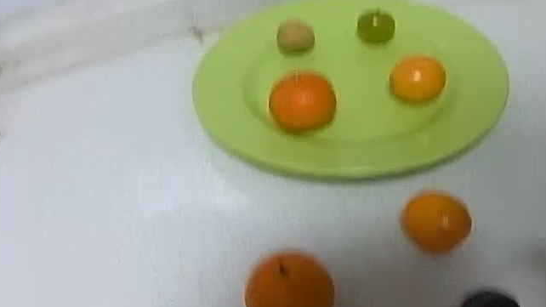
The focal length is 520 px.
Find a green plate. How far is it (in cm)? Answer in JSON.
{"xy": [377, 135], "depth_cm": 32.4}
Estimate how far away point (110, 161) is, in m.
0.332
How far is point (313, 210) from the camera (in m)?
0.291
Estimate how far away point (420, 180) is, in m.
0.301
